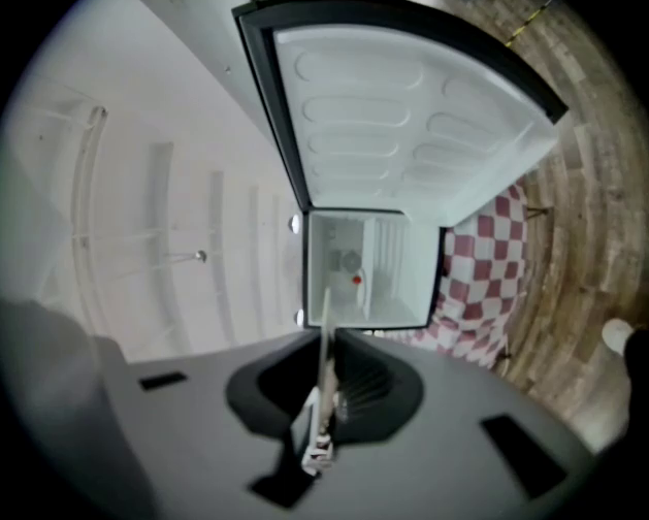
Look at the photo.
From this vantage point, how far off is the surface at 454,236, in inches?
about 15.6 inches
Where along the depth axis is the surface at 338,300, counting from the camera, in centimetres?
about 66.3 centimetres
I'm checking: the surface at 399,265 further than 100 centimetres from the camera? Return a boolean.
false
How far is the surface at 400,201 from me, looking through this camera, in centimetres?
about 34.3 centimetres
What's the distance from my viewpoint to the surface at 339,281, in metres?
about 0.680 metres
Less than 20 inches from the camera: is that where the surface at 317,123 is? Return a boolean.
true
